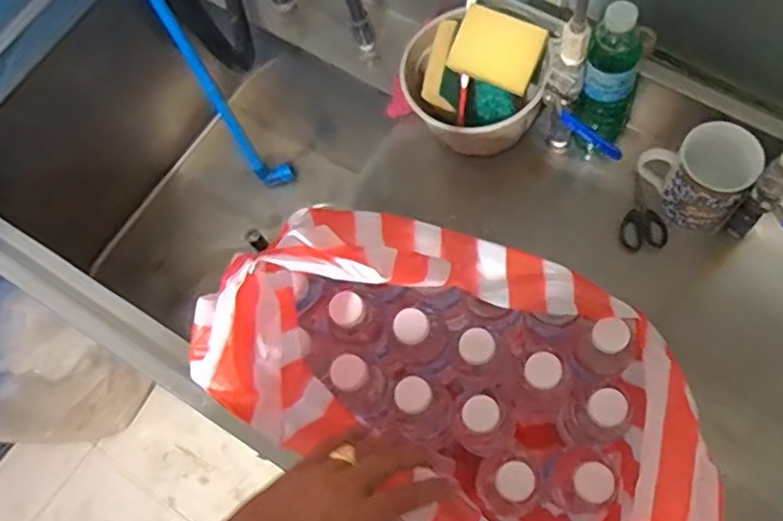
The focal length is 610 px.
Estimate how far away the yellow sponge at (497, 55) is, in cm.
71.8
